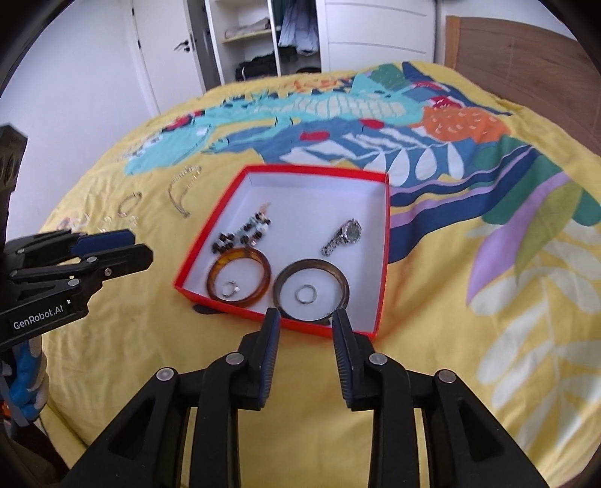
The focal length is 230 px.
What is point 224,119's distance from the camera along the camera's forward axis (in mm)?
576

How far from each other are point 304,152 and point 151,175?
369 millimetres

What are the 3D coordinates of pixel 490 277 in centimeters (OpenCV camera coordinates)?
(20.0, 2.3, 19.4)

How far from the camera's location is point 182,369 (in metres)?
0.186

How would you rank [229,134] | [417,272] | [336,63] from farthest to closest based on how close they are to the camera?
1. [336,63]
2. [229,134]
3. [417,272]

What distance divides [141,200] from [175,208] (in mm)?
132

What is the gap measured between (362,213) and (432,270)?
114 millimetres

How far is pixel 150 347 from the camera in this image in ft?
0.658

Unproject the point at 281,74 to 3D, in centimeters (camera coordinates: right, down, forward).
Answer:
(-16.6, -123.4, 120.5)

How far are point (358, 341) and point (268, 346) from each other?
35 mm

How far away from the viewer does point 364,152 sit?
1.192 feet

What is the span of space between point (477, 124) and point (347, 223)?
0.381 meters

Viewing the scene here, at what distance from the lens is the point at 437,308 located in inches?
7.20

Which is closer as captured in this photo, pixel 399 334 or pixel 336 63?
pixel 399 334

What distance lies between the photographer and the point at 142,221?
34.0 centimetres

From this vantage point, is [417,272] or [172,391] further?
[417,272]

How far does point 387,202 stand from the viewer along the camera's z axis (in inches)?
9.77

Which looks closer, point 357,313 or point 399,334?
point 399,334

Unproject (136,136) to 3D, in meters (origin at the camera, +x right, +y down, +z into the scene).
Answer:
(-0.784, -0.558, 0.747)

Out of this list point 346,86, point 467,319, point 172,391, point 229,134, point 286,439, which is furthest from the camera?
point 346,86

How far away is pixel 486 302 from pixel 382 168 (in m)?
0.250

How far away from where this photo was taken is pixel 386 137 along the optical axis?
15.77 inches

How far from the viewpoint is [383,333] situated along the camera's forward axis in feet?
0.616
